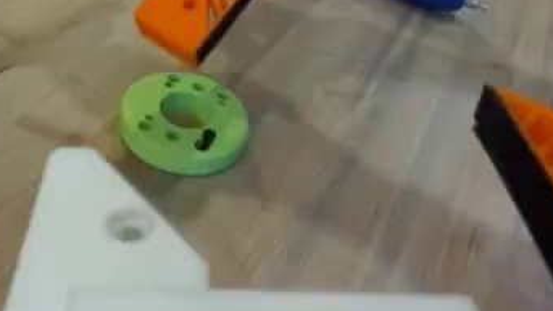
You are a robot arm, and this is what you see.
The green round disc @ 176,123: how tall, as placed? It stands 2.1 cm high.
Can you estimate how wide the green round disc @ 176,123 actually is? Around 8.6 cm across.
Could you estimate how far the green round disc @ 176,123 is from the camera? I'd say 41.1 cm.
